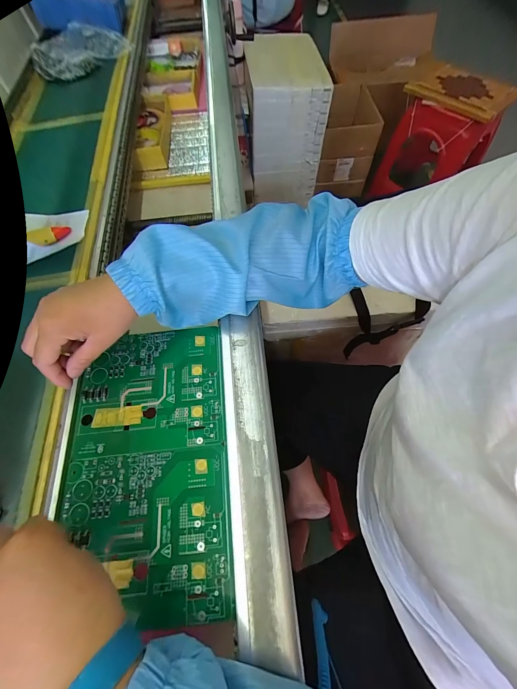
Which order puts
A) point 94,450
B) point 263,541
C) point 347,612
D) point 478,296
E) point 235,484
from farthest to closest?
point 347,612 → point 94,450 → point 235,484 → point 263,541 → point 478,296

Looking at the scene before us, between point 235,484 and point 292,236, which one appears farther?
point 292,236

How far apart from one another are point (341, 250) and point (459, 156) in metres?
1.08

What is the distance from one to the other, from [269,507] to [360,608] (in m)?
0.31

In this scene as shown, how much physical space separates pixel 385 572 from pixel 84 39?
131.9cm

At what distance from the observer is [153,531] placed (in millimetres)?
273

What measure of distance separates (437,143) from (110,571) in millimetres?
1890

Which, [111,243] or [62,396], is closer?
[62,396]

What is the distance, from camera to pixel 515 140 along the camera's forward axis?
1.01m

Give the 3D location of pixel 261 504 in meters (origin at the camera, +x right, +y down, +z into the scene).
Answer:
(0.003, 0.146, 0.268)

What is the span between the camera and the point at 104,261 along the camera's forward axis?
439mm

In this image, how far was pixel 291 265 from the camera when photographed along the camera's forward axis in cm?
35.0

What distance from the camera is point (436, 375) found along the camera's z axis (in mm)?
266

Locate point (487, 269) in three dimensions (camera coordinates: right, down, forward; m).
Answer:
(0.161, -0.053, 0.206)

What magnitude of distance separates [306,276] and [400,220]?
120 millimetres

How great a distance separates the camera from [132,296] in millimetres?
292

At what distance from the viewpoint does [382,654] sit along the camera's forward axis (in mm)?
380

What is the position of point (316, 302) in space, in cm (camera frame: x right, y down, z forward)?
(8.0, -5.8, 40.0)

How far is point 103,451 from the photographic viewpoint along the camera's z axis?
0.31 metres

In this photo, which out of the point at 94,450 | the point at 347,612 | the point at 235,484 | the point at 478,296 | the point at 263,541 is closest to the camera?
the point at 478,296

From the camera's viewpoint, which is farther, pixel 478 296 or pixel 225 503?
pixel 225 503

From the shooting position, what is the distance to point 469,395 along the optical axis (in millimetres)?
241

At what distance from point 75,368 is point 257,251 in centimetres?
23.6
